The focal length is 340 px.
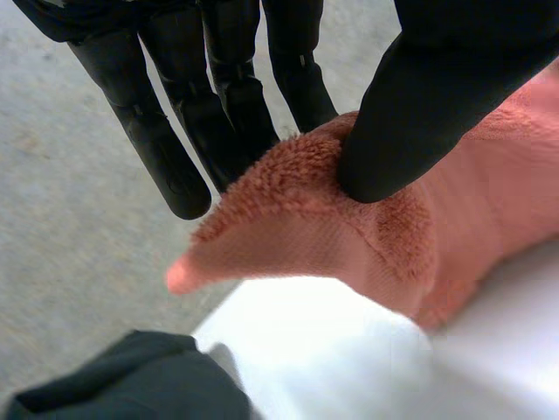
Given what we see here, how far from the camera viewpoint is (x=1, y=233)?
1.714 ft

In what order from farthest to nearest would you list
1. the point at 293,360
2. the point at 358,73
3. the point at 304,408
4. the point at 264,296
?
1. the point at 358,73
2. the point at 264,296
3. the point at 293,360
4. the point at 304,408

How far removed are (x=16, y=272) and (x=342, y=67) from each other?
69.3 centimetres

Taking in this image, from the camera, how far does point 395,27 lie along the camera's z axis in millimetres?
750

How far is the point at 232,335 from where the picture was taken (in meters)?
0.461

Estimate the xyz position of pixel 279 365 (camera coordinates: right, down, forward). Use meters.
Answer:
(0.000, 0.144, 0.323)

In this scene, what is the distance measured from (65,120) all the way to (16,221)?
0.581 ft

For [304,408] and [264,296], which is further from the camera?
[264,296]

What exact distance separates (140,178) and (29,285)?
0.237 metres

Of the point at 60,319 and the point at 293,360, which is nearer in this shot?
the point at 293,360

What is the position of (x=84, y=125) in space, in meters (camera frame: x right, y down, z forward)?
(-0.322, -0.143, 0.559)

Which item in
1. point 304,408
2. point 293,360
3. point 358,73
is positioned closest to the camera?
point 304,408

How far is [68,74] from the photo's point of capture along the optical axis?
1.811ft

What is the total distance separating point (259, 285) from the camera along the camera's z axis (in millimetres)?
547

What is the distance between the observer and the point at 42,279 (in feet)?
1.768

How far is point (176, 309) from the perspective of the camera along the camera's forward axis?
60.2 centimetres

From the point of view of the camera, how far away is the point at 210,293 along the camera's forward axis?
62.0 centimetres

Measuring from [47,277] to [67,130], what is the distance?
0.780 ft

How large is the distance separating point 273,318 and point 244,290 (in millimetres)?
177

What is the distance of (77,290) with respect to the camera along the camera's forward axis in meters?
0.554

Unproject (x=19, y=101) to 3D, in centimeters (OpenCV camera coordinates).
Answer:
(-40.7, -17.3, 53.1)

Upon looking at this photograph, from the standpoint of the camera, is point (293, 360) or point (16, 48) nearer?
point (293, 360)
